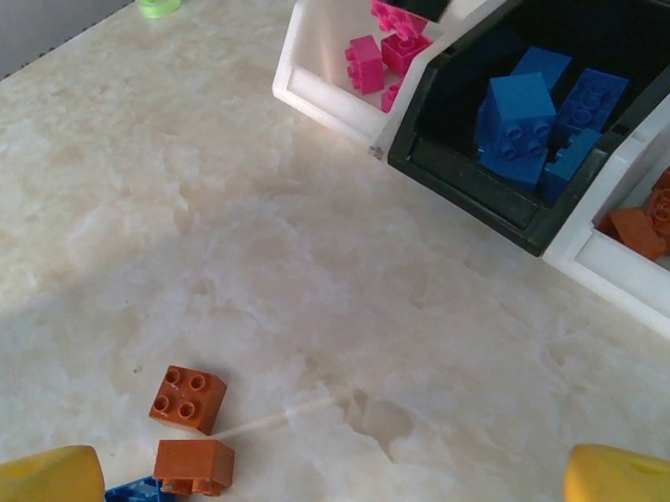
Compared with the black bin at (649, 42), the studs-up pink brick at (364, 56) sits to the left in the photo.
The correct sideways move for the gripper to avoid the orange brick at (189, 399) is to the right.
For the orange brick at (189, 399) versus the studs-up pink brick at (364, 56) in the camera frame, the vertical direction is down.
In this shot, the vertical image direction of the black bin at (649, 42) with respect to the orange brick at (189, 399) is up.
